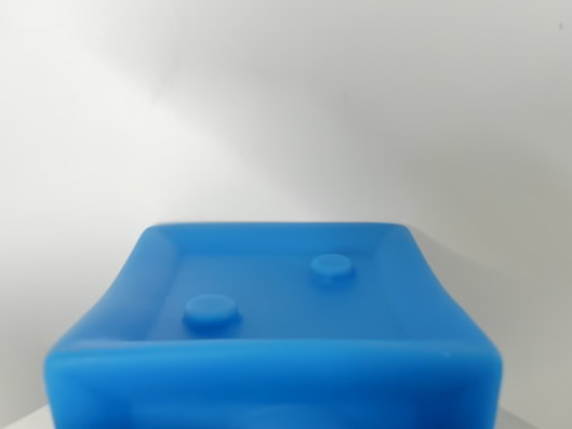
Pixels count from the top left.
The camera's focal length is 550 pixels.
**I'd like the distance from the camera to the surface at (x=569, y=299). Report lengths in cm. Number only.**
11.9

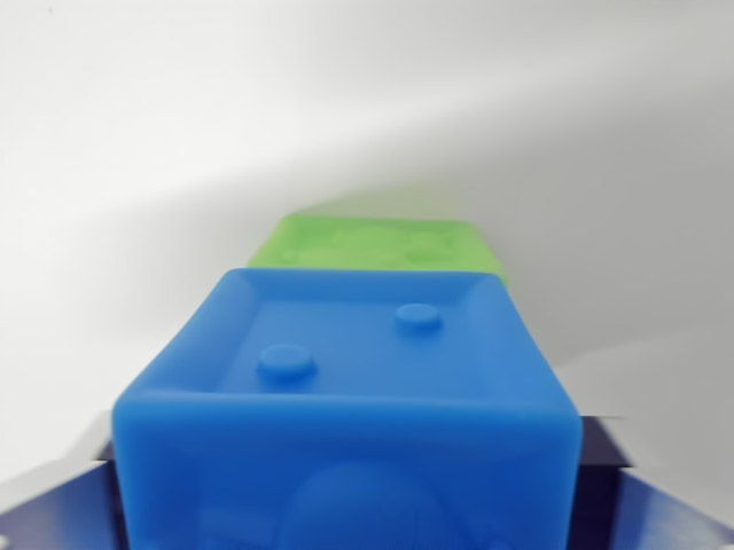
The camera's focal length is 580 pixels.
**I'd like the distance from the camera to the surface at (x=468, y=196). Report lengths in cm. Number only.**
16.2

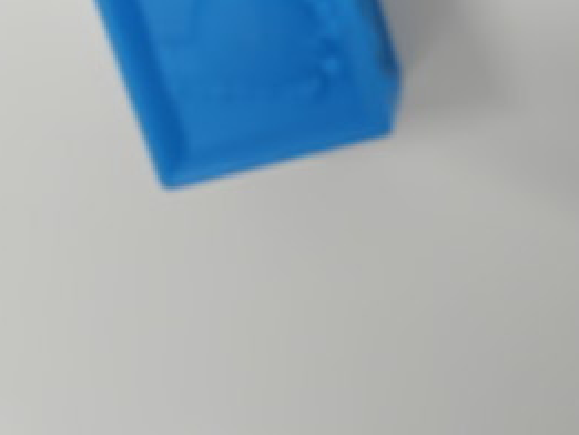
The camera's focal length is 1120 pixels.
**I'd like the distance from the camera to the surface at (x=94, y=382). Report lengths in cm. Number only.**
33.9

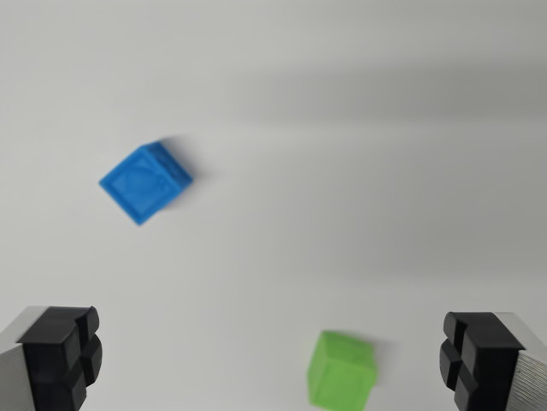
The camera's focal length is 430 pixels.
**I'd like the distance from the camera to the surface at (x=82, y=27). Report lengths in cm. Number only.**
41.7

